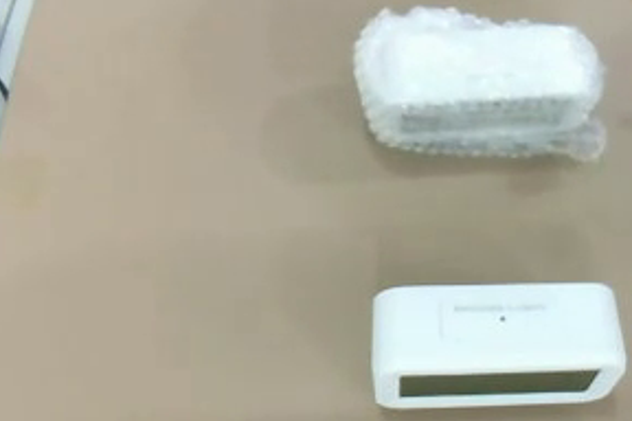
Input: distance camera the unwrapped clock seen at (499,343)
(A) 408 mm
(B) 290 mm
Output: (A) 408 mm
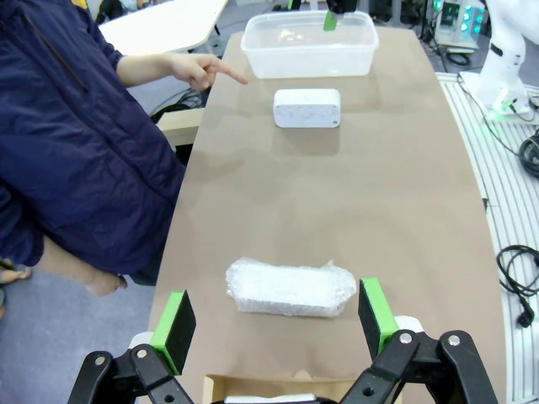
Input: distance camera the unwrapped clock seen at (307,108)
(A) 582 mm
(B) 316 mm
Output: (A) 582 mm
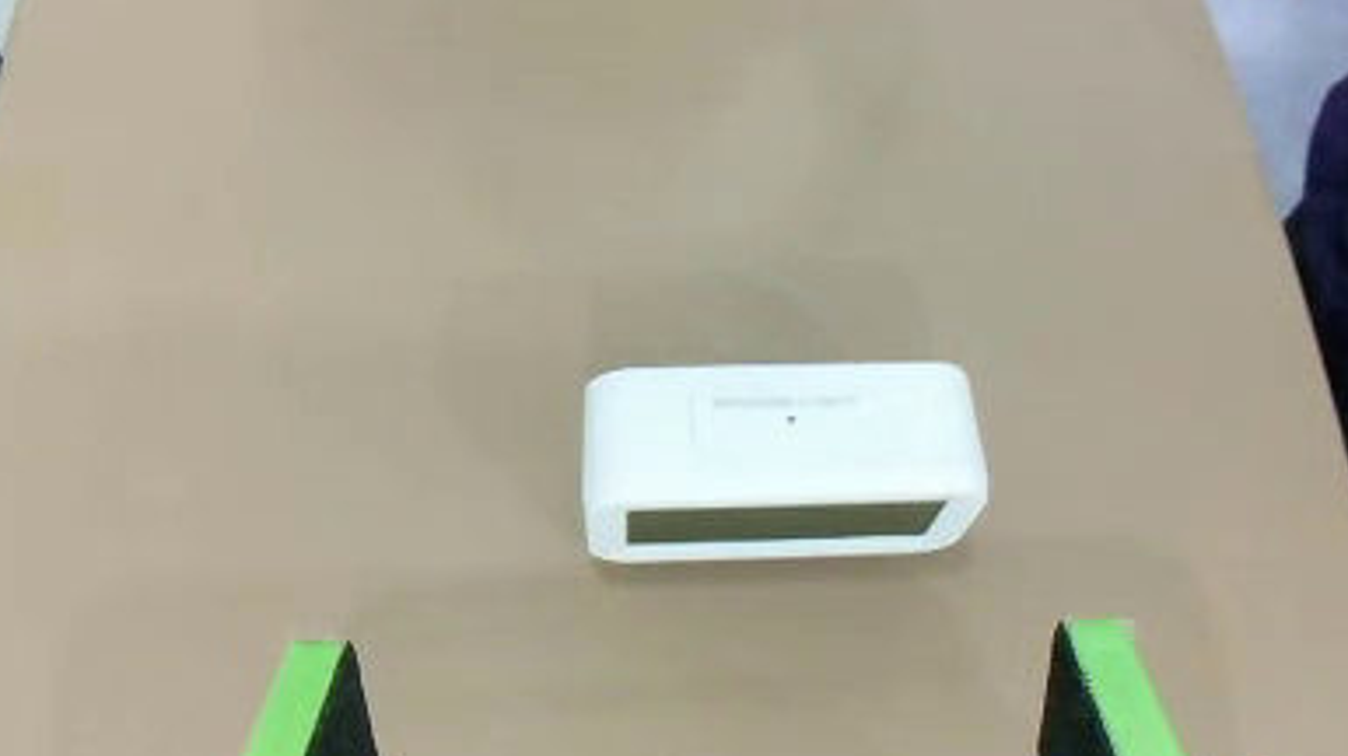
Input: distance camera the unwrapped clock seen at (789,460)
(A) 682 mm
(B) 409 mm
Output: (B) 409 mm
